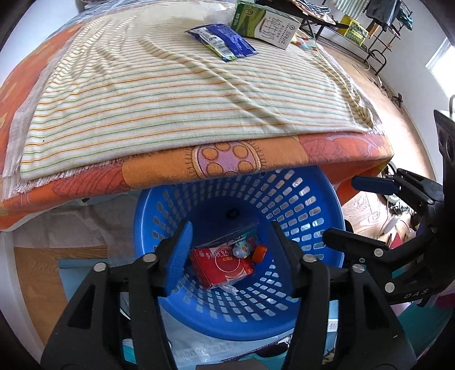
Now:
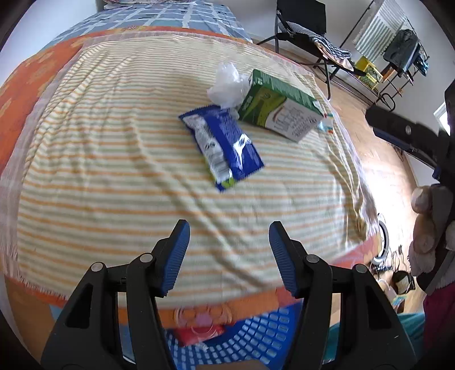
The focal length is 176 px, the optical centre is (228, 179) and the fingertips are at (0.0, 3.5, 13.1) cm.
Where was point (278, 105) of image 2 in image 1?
[261, 18]
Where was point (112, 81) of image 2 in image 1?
[122, 28]
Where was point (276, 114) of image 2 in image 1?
[261, 26]
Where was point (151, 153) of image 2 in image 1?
[165, 49]
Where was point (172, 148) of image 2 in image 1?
[181, 46]
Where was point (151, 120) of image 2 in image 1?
[161, 37]
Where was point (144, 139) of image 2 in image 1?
[158, 44]
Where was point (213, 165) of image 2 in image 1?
[217, 48]
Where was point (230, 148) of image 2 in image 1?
[229, 39]
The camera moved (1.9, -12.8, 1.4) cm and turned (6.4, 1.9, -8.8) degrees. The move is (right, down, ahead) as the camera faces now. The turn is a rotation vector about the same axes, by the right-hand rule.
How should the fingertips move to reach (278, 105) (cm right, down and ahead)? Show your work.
In image 1: (261, 18)
Lens distortion: too large to triangulate
Estimated depth: about 19.5 cm
Right of the camera: about 6.2 cm
Down from the camera: about -9.1 cm
From the fingertips = (right, down, depth) - fingertips = (6.2, -9.1, 19.5) - (0.0, 3.5, 13.1) = (6.2, -12.6, 6.4) cm
Is that point where the fingertips would close? no
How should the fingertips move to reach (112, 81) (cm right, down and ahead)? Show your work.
In image 1: (122, 28)
Lens distortion: too large to triangulate
Estimated depth: about 18.9 cm
Right of the camera: about -17.2 cm
Down from the camera: about -14.7 cm
From the fingertips = (right, down, depth) - fingertips = (-17.2, -14.7, 18.9) - (0.0, 3.5, 13.1) = (-17.2, -18.2, 5.8) cm
Is that point where the fingertips would close? no
